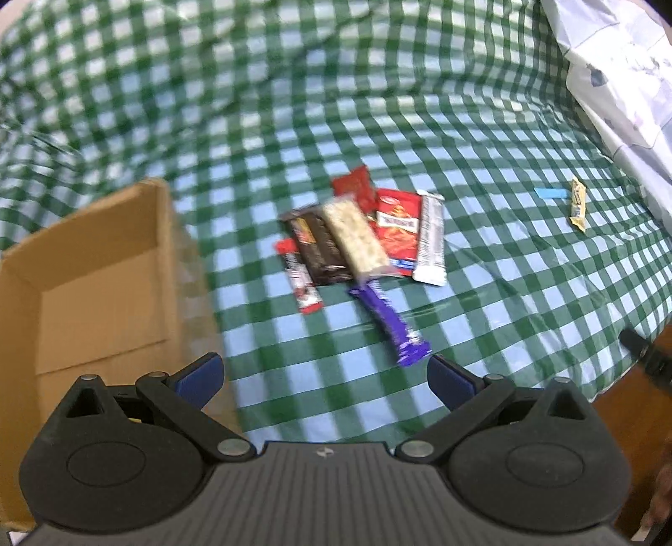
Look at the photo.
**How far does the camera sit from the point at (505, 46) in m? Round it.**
Approx. 0.47 meters.

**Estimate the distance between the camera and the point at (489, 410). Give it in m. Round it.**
Approx. 0.07 meters.

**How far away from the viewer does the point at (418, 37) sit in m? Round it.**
Approx. 0.45 meters.

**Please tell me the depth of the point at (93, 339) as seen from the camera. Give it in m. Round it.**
Approx. 0.30 meters.

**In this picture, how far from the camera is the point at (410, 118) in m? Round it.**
Approx. 0.52 meters.

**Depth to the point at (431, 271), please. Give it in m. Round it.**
Approx. 0.36 meters.

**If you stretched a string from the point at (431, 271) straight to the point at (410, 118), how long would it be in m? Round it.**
Approx. 0.34 meters.

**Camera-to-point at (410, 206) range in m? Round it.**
Approx. 0.41 meters.

